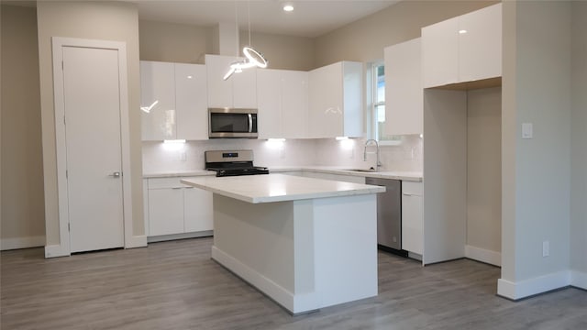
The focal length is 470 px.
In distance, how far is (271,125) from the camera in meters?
6.66

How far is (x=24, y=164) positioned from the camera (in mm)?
5613

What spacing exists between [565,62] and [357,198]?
200cm

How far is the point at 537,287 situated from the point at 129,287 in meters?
3.30

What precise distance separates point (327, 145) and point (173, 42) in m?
2.65

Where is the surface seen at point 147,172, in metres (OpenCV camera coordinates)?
(-1.88, 0.10, 6.00)

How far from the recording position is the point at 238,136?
636 cm

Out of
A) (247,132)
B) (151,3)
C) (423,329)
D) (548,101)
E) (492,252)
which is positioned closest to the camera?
(423,329)

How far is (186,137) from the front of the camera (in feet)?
20.0

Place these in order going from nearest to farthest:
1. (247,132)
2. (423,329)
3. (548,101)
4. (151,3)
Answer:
1. (423,329)
2. (548,101)
3. (151,3)
4. (247,132)

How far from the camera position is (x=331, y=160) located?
6969mm

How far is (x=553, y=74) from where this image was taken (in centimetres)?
365

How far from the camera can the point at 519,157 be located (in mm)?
3480

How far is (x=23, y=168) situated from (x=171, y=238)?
76.7 inches

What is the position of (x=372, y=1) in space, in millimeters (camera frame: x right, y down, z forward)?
(927, -1913, 5461)

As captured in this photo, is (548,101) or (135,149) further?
(135,149)

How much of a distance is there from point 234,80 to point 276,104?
70 centimetres

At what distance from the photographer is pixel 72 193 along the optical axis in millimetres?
5211

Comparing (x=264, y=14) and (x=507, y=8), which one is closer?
(x=507, y=8)

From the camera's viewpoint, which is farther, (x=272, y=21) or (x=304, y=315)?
(x=272, y=21)

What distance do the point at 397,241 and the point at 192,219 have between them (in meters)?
2.60

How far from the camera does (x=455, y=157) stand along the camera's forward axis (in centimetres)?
469

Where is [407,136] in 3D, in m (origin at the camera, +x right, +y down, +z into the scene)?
(1.33, -0.34, 5.43)
